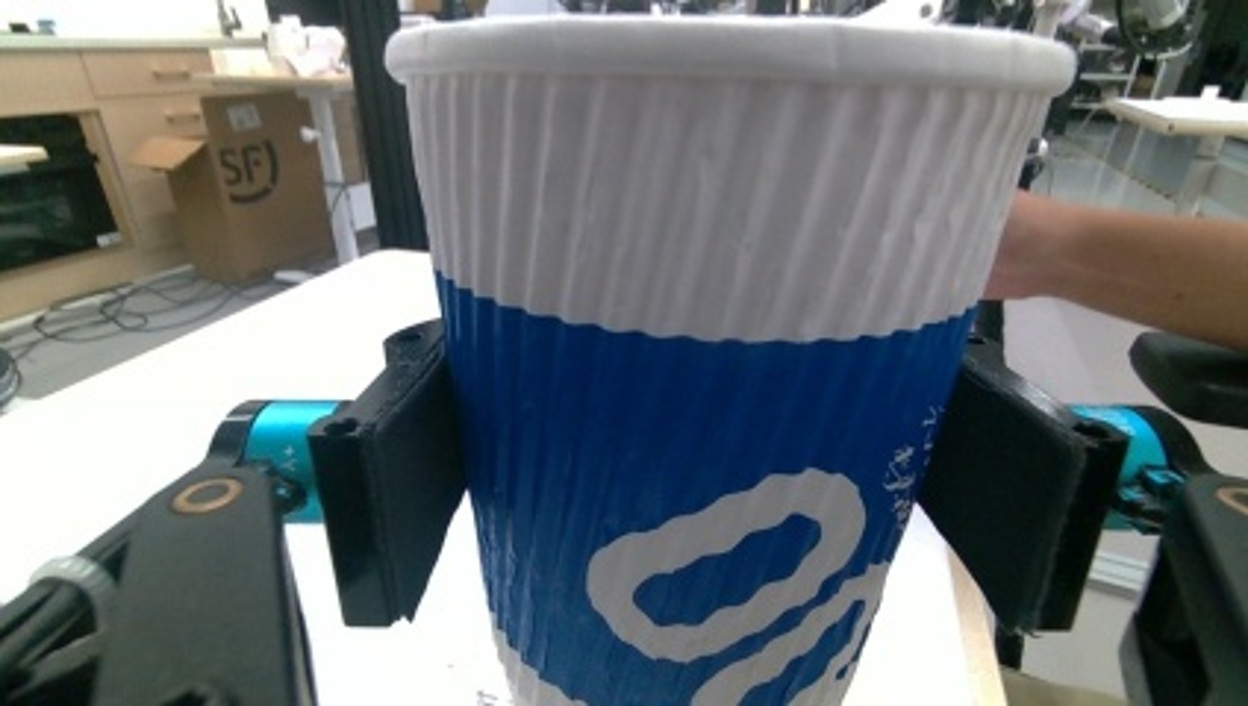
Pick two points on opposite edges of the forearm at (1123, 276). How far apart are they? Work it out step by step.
Physical size: about 5.4 cm
Edges: (1116, 315), (1137, 211)
Apparent size = sqrt((1137 - 1116)^2 + (315 - 211)^2) = 106 px
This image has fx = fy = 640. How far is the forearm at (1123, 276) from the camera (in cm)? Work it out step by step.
Depth = focal length * physical size / apparent size = 640 * 5.4 / 106 = 32.6 cm
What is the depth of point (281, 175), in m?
2.379
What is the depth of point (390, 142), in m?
1.330
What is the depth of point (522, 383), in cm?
7.1
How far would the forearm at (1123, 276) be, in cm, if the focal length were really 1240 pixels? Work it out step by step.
Depth = focal length * physical size / apparent size = 1240 * 5.4 / 106 = 63.2 cm
